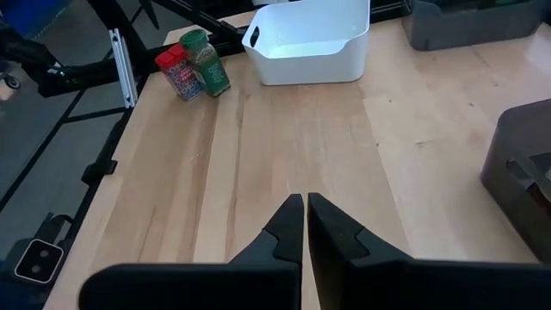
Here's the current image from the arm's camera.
Let me know the depth of the surface at [449, 127].
13.9 inches.
Estimate depth: the surface at [68, 14].
143.9 inches.
In three-dimensional space, how far apart are the surface at [68, 14] and the surface at [302, 25]?
177.5 inches.
camera to the surface at [225, 251] distance pls
12.5 inches.
Now find how far the surface at [449, 127] is from the surface at [262, 147].
9.8 inches.
The surface at [74, 171] and the surface at [262, 147]: which of them is farther from the lens?
The surface at [74, 171].
